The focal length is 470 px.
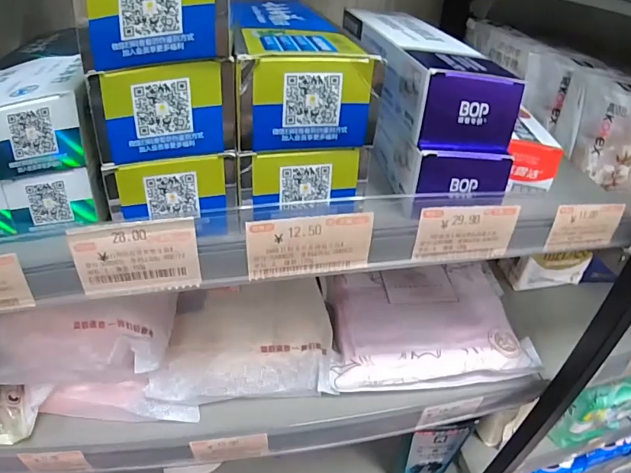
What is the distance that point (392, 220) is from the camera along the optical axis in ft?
0.749

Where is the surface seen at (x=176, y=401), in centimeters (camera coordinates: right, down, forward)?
(-10.0, 11.4, 30.7)

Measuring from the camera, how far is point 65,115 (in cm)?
16.9

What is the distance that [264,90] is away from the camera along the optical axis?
0.557 feet

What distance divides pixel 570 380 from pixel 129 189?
0.325 meters

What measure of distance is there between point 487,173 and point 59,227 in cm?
20.5

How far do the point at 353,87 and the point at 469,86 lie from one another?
55mm

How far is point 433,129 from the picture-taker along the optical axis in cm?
20.4

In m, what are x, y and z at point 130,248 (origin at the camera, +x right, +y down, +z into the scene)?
(-0.078, 0.003, 0.187)

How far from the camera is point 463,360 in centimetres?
35.1

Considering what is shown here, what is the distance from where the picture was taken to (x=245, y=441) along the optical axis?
0.998ft

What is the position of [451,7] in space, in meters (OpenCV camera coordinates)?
(0.140, -0.252, 0.451)

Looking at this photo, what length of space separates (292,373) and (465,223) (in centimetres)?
17.8

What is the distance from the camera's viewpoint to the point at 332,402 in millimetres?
333

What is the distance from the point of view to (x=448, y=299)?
40.4cm

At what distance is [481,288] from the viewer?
42.5 cm
